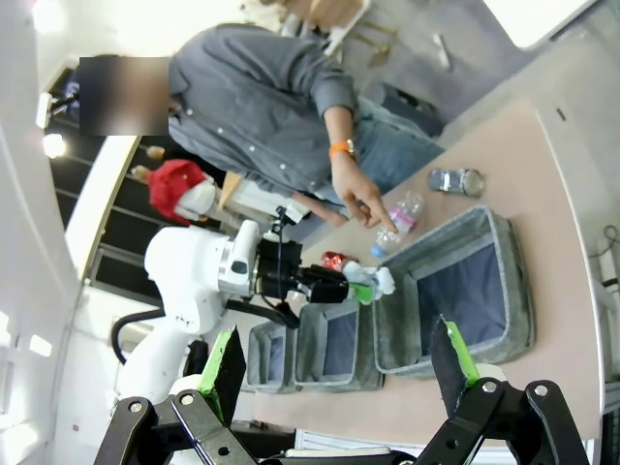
Depth of the dark can located at [456, 181] from the viewer? Use m. Digits only.
=> 0.62
Which is farther from the spot the photo was taken from, the spot at [56, 205] or the spot at [480, 60]?
=> spot at [56, 205]
Is the spot at [582, 108] set back farther from the camera than the spot at [50, 393]?
=> No.
What's the distance to the spot at [49, 230] from the camera position? Use m. Digits only.
=> 3.08
Is the spot at [9, 134] at a shallower depth than the spot at [564, 168]?
=> No.
